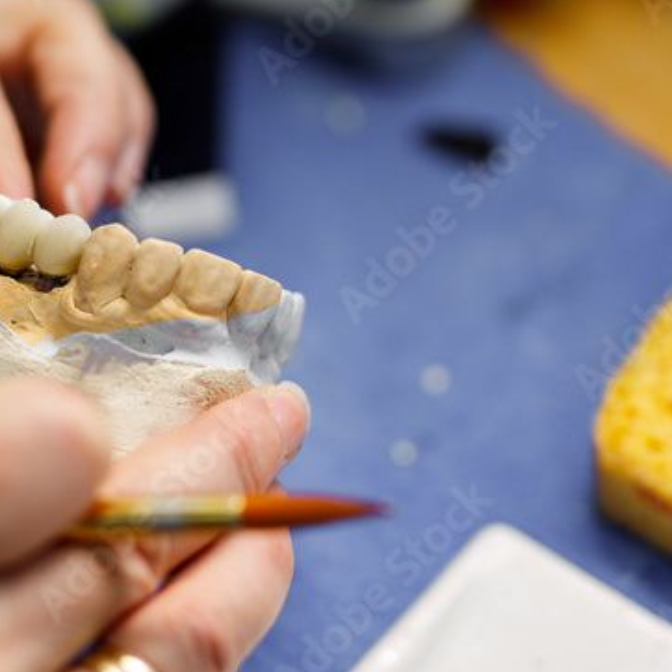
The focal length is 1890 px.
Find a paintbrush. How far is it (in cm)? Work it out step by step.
Pixel: (214, 513)
Edges: (65, 535), (385, 505)
Apparent span = √((385 − 65)² + (535 − 505)²) = 321 px
Real span ≈ 4.2 cm
Distance = focal length × real span / apparent span = 1890 × 4.2 / 321 = 24.7 cm
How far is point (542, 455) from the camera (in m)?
0.349
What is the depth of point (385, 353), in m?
0.371
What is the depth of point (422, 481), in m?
0.348
